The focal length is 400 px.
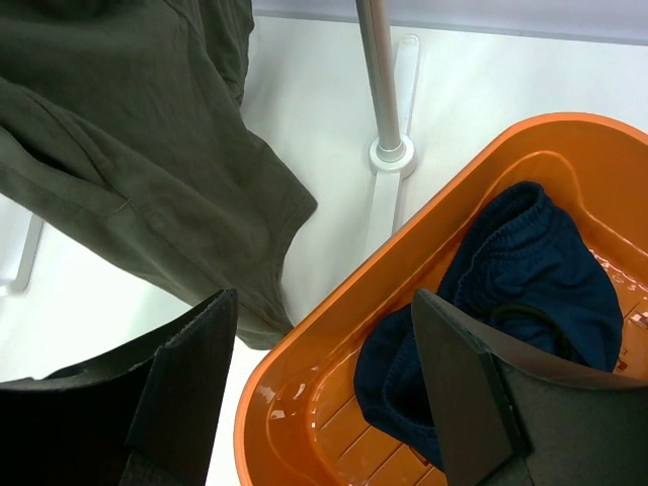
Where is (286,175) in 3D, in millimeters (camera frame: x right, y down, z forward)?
(-47, -81, 446)

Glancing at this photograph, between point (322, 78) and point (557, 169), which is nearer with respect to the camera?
point (557, 169)

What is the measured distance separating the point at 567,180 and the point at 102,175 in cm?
37.2

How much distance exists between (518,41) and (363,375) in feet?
1.622

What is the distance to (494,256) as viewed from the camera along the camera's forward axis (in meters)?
0.348

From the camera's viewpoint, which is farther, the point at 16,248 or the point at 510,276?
the point at 16,248

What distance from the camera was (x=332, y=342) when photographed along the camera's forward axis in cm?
36.5

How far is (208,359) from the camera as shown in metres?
0.114

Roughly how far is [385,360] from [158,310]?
11.65 inches

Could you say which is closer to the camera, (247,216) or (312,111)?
(247,216)

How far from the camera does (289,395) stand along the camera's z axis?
0.343 meters

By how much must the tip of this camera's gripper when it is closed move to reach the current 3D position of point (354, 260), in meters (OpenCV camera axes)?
(0.034, -0.003, 0.324)

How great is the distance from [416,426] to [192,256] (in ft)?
0.704

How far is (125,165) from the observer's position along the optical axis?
23.4cm

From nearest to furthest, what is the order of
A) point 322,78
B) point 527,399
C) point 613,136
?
point 527,399 → point 613,136 → point 322,78

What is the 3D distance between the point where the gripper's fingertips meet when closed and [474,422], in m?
0.072

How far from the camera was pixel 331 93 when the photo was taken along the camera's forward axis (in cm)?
56.3

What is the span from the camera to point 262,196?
0.420 metres

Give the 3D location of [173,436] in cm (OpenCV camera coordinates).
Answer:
(-3.5, 4.3, 9.0)

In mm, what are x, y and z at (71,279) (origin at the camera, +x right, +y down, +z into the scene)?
(-350, 44, 535)

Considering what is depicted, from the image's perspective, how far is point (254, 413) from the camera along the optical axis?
28.5cm

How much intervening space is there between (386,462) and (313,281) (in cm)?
20.4

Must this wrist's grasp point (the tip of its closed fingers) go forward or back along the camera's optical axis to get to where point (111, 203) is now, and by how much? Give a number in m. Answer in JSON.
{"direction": "forward", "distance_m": 0.076}

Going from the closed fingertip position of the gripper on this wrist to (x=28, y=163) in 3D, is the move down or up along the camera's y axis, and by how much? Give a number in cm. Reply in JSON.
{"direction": "up", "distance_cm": 6.0}

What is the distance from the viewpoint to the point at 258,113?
573 mm

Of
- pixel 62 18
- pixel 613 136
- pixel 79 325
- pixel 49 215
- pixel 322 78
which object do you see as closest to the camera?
pixel 49 215

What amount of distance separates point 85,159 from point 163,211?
5.7 cm
